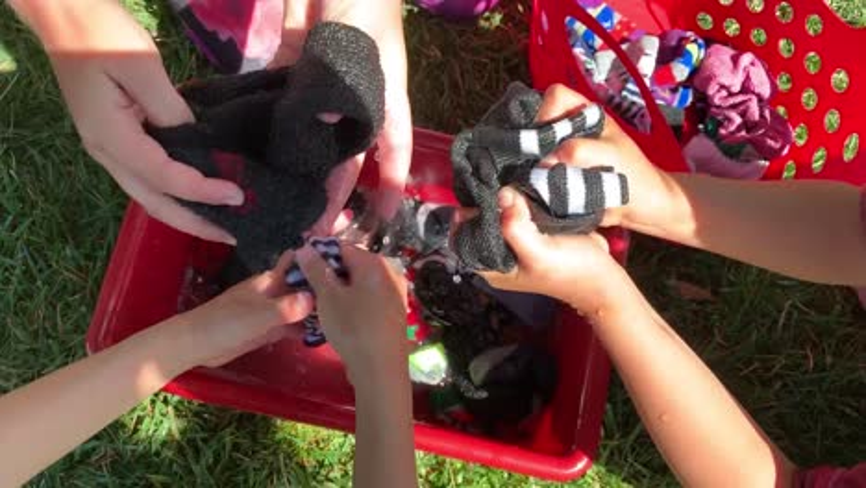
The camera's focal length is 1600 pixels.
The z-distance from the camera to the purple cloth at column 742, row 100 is 150.9 centimeters.
